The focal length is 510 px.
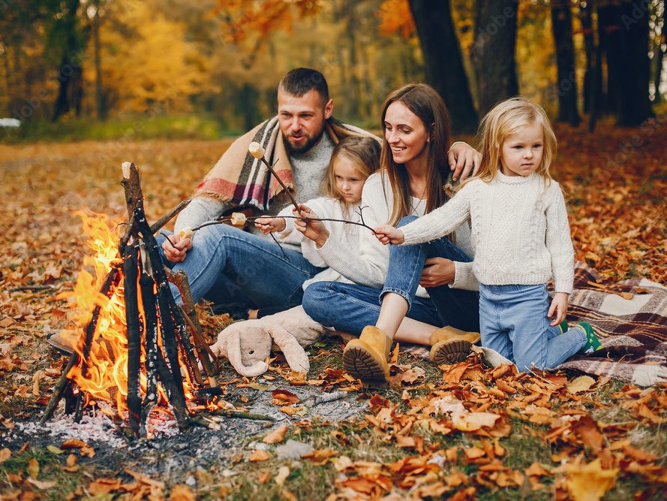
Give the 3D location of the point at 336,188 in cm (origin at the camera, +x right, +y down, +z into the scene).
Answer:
(2, -42, 339)

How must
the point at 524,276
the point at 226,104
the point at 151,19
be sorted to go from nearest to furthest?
the point at 524,276 < the point at 151,19 < the point at 226,104

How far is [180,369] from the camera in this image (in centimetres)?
233

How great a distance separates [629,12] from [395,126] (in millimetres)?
13276

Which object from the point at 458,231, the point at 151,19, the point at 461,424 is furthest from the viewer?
the point at 151,19

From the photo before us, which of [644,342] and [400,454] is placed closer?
[400,454]

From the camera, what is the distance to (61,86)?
2303 centimetres

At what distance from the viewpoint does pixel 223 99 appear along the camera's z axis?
38396 mm

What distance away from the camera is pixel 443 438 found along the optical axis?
2.17 meters

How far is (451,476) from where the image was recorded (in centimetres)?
190

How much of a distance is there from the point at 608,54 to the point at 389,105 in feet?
49.6

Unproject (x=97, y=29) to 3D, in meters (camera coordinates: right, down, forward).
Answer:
(-11.16, -10.42, 24.02)

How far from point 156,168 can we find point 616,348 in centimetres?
1071

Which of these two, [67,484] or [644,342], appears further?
[644,342]

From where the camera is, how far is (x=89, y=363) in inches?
92.6

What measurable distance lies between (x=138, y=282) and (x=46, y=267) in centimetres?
311

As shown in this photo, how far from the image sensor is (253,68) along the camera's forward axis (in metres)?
31.8

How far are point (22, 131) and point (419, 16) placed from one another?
52.7 ft

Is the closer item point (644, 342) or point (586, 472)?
point (586, 472)

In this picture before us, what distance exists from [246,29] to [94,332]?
33.5 ft

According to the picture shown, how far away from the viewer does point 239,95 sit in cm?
3848

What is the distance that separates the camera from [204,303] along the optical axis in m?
3.90

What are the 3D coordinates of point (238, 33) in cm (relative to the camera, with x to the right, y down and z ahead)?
(-208, -473, 1106)
